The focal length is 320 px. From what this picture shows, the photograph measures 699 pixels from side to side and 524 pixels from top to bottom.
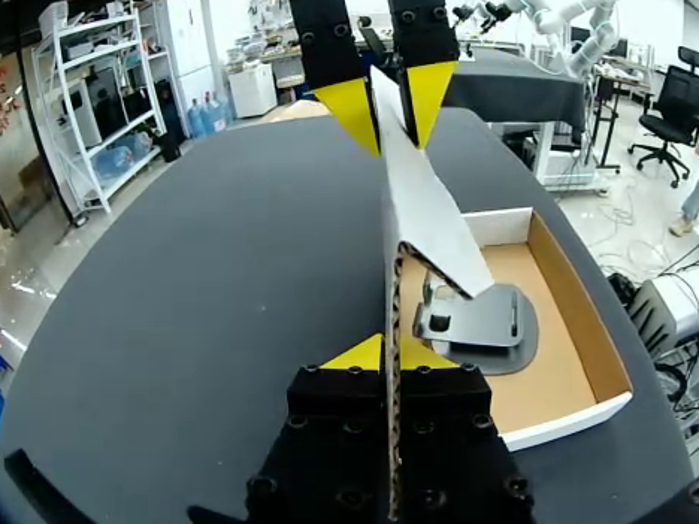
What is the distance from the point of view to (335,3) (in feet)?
0.304

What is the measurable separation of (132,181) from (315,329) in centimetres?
354.4

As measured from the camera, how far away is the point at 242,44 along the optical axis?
367.9 cm

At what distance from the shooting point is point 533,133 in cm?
145.3

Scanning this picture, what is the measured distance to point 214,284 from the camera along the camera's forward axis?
301 mm

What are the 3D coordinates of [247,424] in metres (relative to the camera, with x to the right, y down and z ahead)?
(-0.074, 0.114, 0.192)

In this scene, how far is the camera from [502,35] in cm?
314.5

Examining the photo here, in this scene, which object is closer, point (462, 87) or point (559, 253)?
point (559, 253)

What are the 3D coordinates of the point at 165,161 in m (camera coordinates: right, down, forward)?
(-2.113, -1.035, 2.989)

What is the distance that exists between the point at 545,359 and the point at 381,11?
4930mm

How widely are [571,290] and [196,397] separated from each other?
30.3cm

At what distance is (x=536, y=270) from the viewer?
0.248 meters

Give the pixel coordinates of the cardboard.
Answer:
(424, 211)

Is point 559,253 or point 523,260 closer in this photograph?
point 559,253

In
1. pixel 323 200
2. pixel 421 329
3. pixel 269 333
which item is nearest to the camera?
pixel 421 329

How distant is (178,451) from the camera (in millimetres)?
175

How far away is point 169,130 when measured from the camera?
3156 mm

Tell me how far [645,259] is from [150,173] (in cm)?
413.7
